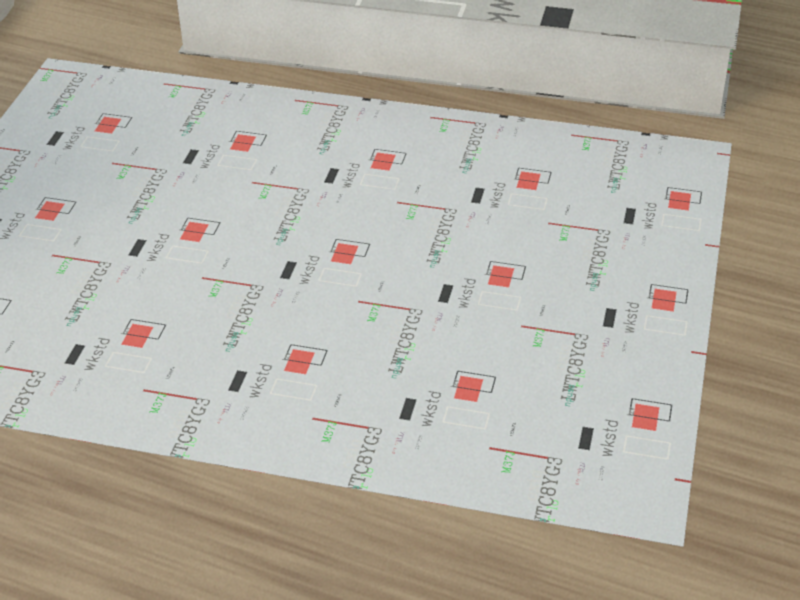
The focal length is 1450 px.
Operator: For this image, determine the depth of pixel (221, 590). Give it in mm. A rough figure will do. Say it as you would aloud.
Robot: four hundred twenty-one millimetres
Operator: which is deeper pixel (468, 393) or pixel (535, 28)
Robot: pixel (535, 28)
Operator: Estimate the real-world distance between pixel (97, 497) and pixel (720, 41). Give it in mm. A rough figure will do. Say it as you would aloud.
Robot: three hundred four millimetres
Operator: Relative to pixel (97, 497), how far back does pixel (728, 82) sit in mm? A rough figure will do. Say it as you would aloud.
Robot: one hundred sixty-six millimetres
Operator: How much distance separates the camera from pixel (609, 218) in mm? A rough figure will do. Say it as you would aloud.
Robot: five hundred forty-seven millimetres
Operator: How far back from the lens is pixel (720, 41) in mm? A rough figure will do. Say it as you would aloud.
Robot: five hundred seventy-six millimetres
